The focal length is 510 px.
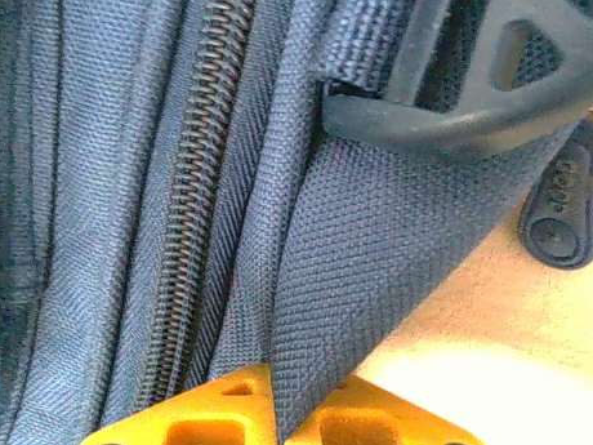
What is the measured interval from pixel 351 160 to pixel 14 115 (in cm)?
8.0

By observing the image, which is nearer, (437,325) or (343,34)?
(343,34)

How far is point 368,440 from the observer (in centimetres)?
7.4

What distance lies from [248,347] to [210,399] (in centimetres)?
1.9

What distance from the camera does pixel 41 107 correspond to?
4.20 inches

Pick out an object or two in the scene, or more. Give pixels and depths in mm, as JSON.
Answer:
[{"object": "plastic fitting", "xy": [517, 38], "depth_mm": 59}]

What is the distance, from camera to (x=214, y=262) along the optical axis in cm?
9.4

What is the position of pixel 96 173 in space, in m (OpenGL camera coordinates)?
(-0.042, 0.010, -0.104)

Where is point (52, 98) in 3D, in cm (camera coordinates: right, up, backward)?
(-5.2, 2.6, -10.5)

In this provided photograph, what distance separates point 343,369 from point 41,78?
8.6 centimetres

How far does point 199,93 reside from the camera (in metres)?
0.083

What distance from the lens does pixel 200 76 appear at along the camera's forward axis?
0.082 metres

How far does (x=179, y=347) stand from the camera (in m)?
0.099

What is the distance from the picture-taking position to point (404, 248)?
6.9 centimetres

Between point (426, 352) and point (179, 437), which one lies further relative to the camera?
point (426, 352)

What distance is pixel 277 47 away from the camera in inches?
3.21

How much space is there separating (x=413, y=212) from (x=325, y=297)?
17 millimetres
